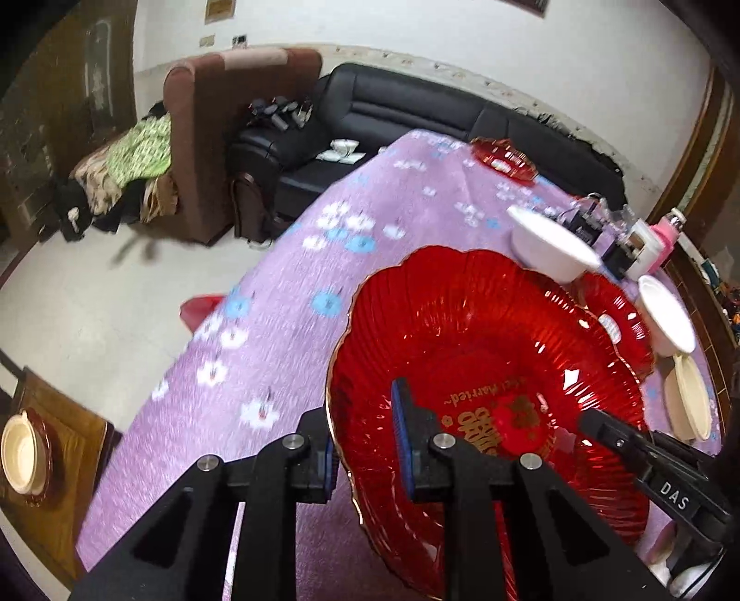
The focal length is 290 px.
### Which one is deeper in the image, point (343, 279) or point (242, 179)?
point (242, 179)

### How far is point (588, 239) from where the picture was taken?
37.0 centimetres

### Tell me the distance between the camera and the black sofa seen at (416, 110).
114.5 centimetres

